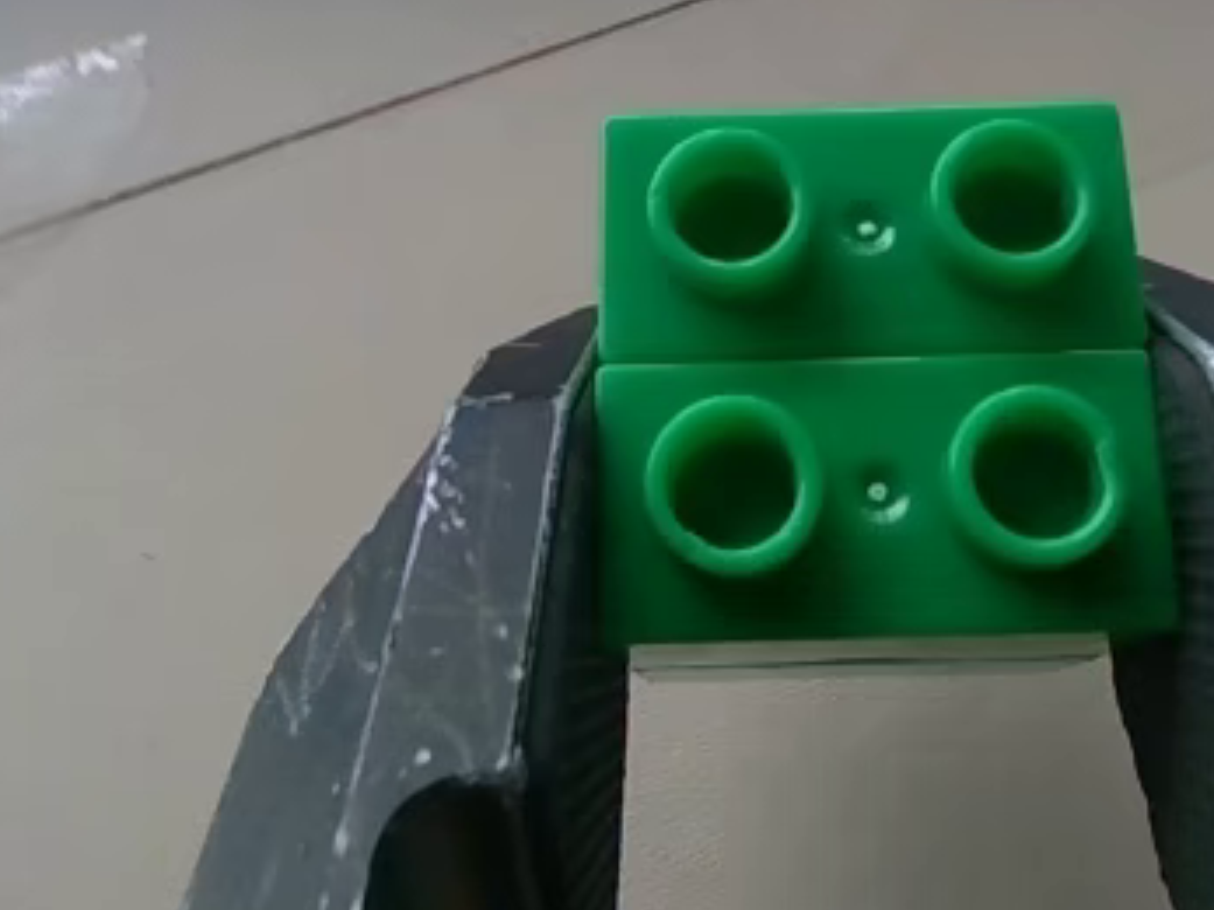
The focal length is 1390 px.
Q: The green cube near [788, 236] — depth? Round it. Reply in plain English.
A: The distance between the lens and the green cube near [788, 236] is 8 cm.
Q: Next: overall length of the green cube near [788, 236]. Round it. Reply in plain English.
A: The maximum extent of the green cube near [788, 236] is roughly 3 cm.
